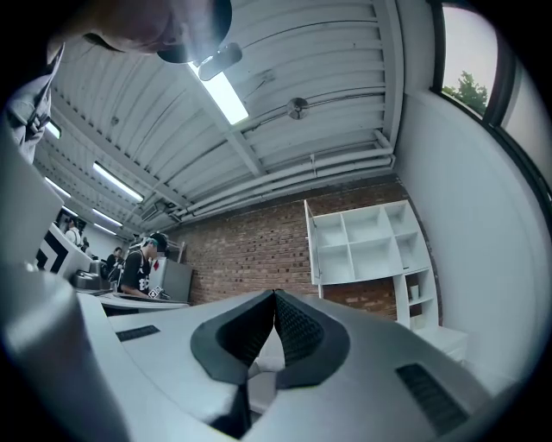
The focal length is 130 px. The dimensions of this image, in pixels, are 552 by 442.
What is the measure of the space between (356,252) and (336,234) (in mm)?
281

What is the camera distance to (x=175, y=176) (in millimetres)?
1937

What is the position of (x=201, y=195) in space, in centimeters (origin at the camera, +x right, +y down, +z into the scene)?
(-155.7, -60.3, 243.7)

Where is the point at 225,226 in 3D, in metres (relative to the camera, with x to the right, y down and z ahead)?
(-0.888, 0.032, 2.163)

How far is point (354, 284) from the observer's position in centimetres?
113.3

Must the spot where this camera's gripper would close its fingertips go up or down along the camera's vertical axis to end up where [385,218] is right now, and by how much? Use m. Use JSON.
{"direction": "up", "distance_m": 0.108}

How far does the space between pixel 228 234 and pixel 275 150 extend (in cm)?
147.2

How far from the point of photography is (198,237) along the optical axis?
2337 mm

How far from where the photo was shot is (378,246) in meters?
1.118

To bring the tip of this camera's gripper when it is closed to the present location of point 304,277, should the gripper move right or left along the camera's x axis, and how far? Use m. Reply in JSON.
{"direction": "right", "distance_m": 0.312}

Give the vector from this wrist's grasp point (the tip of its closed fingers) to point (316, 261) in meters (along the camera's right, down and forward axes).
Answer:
(0.318, 0.230, 0.865)

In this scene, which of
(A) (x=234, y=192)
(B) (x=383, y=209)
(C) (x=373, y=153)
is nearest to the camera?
(B) (x=383, y=209)

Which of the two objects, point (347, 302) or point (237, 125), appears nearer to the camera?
point (347, 302)

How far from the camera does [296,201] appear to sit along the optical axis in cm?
183.3

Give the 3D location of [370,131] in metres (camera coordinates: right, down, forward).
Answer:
(1.235, -1.232, 1.286)

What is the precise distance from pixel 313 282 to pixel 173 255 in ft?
9.365

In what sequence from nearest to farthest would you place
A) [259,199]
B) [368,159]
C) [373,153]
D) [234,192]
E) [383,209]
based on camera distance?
1. [383,209]
2. [373,153]
3. [368,159]
4. [234,192]
5. [259,199]

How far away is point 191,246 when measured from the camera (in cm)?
231.4

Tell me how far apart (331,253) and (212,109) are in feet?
6.331

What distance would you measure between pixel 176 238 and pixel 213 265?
1.654 m

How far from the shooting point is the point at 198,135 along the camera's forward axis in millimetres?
1368

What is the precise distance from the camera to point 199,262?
6.709 feet

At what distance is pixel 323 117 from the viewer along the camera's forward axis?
48.76 inches

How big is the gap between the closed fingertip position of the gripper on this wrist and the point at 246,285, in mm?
1671

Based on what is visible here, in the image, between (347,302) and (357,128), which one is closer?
(347,302)

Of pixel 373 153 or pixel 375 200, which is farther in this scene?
pixel 375 200

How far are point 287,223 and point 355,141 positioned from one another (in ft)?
4.892
